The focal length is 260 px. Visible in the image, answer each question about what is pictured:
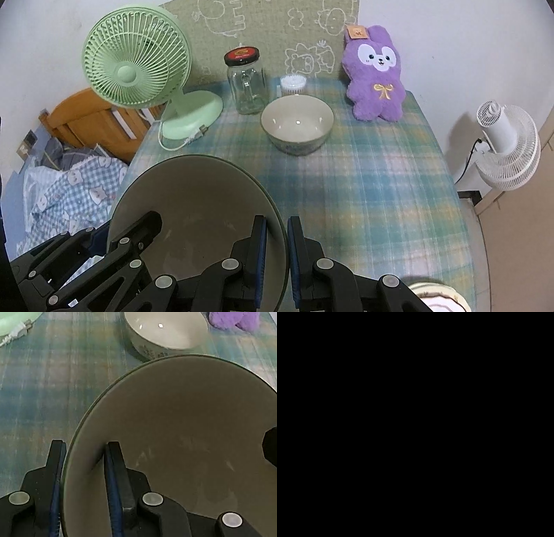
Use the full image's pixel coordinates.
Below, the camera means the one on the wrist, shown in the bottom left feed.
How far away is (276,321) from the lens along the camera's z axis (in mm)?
669

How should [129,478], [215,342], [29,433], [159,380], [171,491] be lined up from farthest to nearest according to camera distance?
[215,342], [29,433], [171,491], [159,380], [129,478]

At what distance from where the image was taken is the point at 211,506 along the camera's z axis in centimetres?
15.7

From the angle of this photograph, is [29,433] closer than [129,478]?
No

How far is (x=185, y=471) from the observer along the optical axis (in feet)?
0.52

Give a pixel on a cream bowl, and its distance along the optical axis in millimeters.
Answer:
(166,327), 393 millimeters

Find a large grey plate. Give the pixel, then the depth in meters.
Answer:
[187, 449], 0.155 meters

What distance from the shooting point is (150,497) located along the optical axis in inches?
3.41

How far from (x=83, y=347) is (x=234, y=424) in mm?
297

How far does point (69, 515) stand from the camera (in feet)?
0.29

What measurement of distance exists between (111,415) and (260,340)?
18.72 inches

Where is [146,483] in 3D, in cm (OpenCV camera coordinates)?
(0.4, 2.2, 9.8)

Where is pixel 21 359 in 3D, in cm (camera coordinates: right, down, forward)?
(-16.8, -9.2, 34.7)

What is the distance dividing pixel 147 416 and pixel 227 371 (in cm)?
4.7

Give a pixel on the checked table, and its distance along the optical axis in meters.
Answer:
[3, 406], 0.308 meters

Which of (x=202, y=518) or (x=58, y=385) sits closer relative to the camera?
(x=202, y=518)

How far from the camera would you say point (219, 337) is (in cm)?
45.1

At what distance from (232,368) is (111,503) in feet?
0.28

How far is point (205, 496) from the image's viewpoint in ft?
0.52

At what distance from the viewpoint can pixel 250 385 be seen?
5.11 inches
